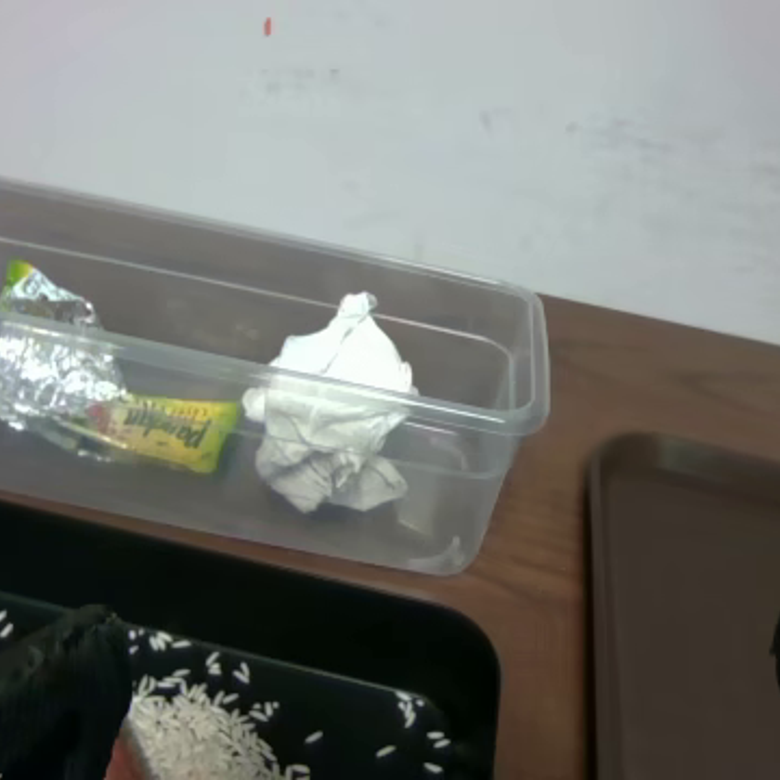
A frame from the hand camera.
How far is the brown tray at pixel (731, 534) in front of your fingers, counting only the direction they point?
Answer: About 0.241 m along the axis.
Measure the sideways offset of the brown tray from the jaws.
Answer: Maybe 0.155 m to the right.
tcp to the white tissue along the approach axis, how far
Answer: 0.172 m in the pointing direction.
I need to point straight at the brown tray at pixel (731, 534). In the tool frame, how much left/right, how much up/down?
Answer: Shift 0.155 m to the right and 0.168 m down.
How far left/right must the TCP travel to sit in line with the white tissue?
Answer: Best guess: 0.051 m to the left.
